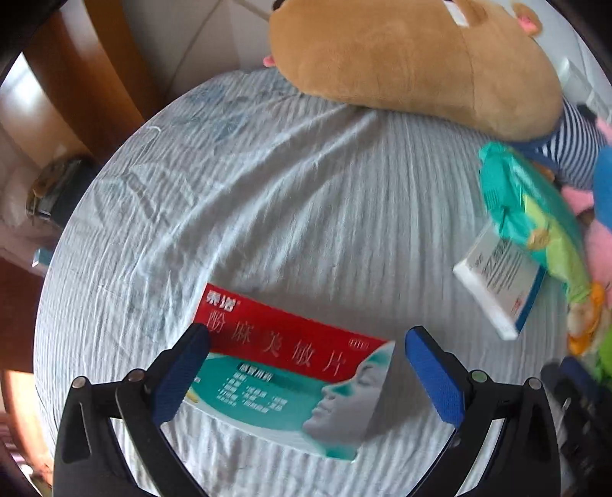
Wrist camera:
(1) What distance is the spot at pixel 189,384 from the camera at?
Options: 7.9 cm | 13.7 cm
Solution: 7.9 cm
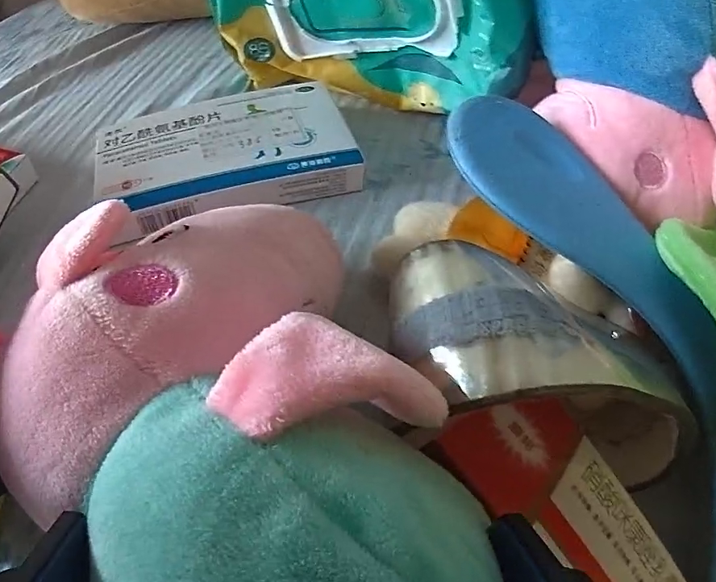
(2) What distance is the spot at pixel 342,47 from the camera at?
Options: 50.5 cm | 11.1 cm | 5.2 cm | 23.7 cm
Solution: 23.7 cm
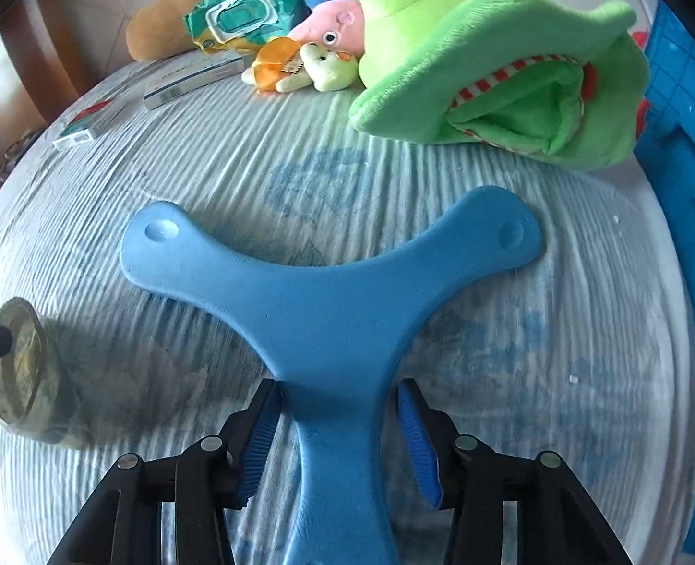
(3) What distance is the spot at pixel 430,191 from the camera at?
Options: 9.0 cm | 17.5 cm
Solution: 17.5 cm
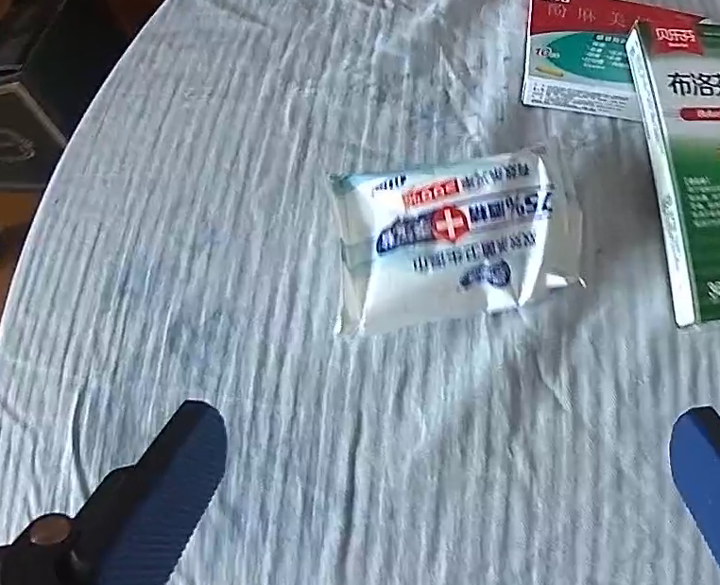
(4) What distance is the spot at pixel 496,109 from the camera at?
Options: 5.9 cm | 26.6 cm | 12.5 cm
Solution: 26.6 cm
